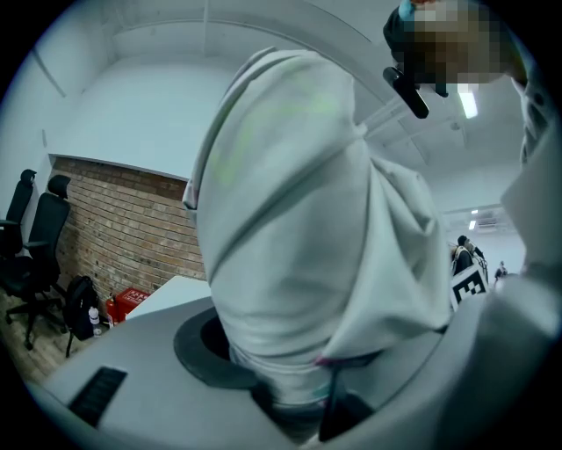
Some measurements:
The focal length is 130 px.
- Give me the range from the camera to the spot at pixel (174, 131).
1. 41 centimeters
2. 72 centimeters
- 2
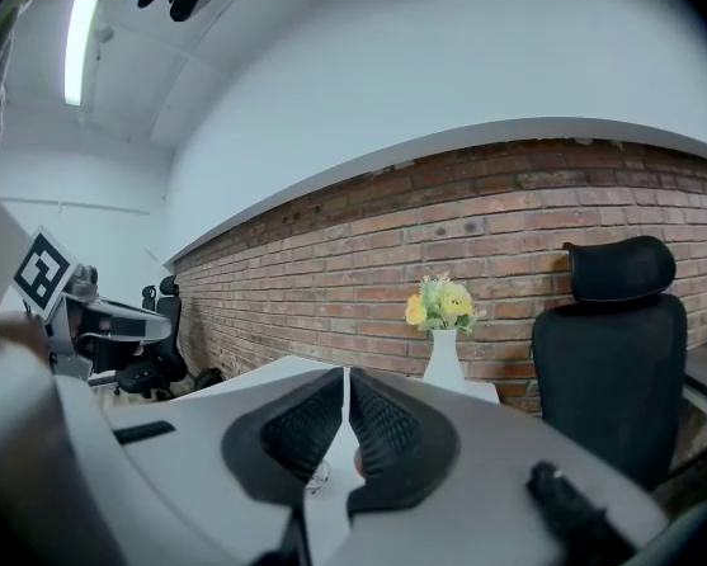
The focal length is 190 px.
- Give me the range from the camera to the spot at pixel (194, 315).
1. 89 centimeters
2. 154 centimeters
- 2
